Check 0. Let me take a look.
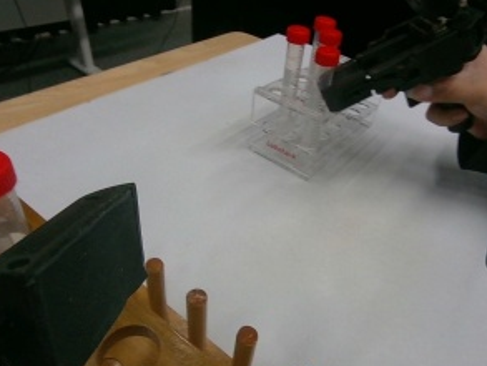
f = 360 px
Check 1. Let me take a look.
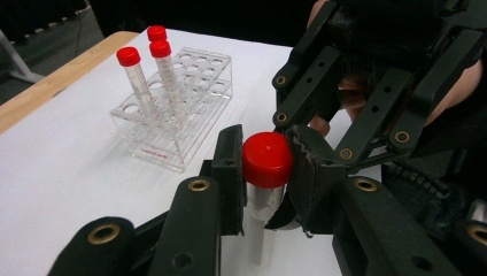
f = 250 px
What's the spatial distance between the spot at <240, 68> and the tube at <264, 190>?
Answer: around 39.7 cm
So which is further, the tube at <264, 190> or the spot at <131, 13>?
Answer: the spot at <131, 13>
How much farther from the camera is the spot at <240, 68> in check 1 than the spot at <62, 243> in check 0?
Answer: 39.2 cm
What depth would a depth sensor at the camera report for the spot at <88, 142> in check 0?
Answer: around 39.1 cm
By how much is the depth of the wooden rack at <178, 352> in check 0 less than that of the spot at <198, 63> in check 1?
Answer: 19.4 cm
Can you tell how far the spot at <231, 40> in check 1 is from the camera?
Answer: around 52.9 cm
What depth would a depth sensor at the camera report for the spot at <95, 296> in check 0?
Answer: around 7.4 cm
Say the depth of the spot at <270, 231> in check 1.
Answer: around 12.4 cm
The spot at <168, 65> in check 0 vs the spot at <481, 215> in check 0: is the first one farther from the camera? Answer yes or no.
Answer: yes
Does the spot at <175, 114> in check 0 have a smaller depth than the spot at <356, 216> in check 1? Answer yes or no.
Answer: no
